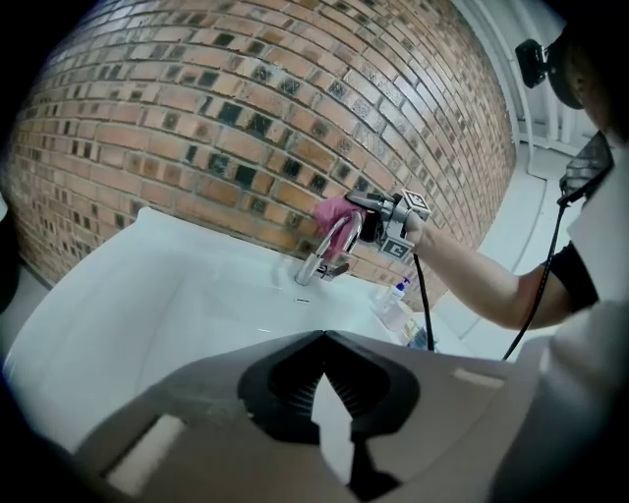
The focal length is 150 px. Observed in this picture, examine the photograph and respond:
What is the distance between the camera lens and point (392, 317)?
1.553 feet

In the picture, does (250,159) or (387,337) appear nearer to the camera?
(250,159)

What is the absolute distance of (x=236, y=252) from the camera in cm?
38.2

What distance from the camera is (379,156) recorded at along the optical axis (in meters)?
0.377

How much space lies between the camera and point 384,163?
15.42 inches

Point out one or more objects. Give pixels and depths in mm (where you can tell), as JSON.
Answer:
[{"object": "cloth", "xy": [331, 209]}, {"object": "faucet", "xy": [309, 268], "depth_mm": 426}]

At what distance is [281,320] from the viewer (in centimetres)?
34.1

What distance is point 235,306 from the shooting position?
0.986 feet

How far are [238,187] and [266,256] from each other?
0.212 meters

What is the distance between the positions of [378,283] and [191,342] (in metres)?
0.705

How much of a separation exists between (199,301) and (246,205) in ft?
0.848

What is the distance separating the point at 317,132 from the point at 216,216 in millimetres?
344

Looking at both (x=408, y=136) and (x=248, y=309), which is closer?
(x=248, y=309)

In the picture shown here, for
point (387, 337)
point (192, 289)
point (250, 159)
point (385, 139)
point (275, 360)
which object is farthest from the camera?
point (387, 337)

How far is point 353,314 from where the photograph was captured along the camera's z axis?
47.6 cm

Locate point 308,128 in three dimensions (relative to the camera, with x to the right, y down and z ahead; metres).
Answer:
(-0.022, -0.307, 0.297)

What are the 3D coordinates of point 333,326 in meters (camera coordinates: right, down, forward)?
(0.049, 0.212, 0.406)

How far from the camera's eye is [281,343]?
3.10 inches
